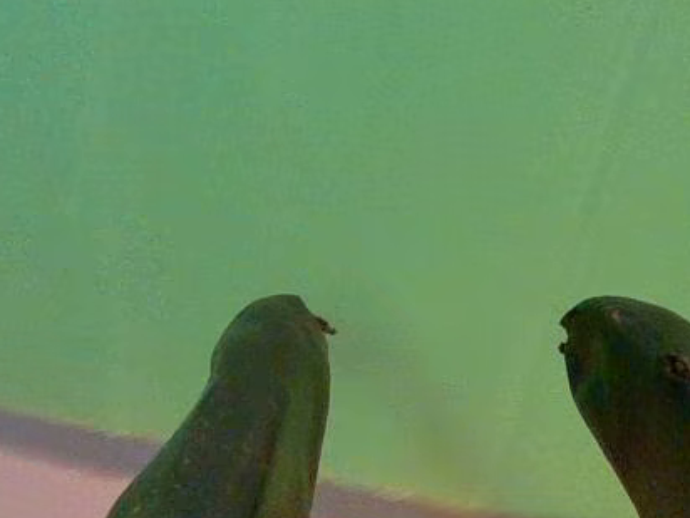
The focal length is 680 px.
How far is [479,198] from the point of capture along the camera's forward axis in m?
0.202

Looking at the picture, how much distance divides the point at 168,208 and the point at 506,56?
11.4 cm

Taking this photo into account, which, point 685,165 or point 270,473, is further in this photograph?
point 685,165

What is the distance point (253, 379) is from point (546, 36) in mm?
144

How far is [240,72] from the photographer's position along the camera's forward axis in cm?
19.8

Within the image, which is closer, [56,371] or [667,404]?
[667,404]

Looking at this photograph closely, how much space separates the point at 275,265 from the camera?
0.225 meters

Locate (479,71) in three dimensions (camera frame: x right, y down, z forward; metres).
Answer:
(0.037, -0.052, 0.186)

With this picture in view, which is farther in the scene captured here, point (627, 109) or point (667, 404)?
point (627, 109)

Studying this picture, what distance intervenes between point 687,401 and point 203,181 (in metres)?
0.173

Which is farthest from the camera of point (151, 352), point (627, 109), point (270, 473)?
point (151, 352)

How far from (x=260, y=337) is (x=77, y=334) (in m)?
0.196

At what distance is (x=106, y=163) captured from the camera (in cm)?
22.0

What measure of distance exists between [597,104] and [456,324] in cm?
8.2

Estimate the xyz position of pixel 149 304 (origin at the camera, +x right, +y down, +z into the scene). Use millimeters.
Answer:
(-67, 16, 243)

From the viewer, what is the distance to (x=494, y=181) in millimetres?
199

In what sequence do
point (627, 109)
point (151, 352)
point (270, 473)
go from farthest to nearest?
point (151, 352) → point (627, 109) → point (270, 473)

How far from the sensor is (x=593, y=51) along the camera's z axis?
178mm

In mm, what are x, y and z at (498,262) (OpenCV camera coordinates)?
(48, 1, 210)

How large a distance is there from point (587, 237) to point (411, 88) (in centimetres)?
6.9

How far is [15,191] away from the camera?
23.0cm

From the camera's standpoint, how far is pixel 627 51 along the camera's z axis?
0.580 feet

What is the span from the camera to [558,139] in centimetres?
19.0
